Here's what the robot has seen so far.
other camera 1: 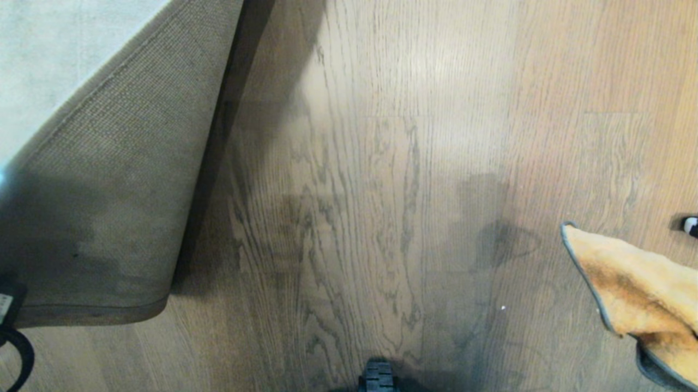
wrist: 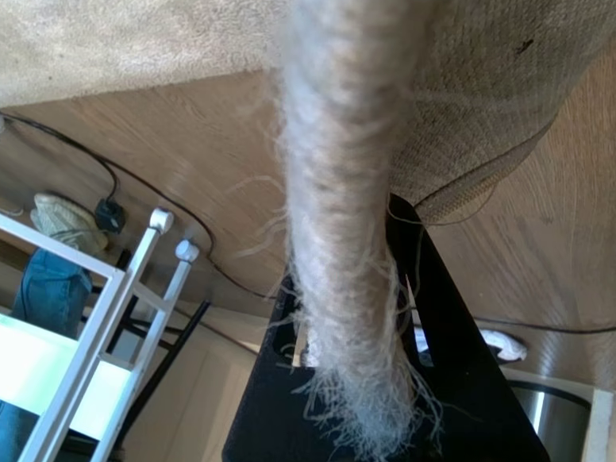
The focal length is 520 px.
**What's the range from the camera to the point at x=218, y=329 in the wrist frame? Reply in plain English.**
184.0 centimeters from the camera.

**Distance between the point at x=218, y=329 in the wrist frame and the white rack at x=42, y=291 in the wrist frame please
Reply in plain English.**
Straight line: 75.0 centimeters.

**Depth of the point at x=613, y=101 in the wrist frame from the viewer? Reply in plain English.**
Looks like 41.4 centimeters.

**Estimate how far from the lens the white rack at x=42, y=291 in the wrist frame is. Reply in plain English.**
It's about 118.3 centimeters away.

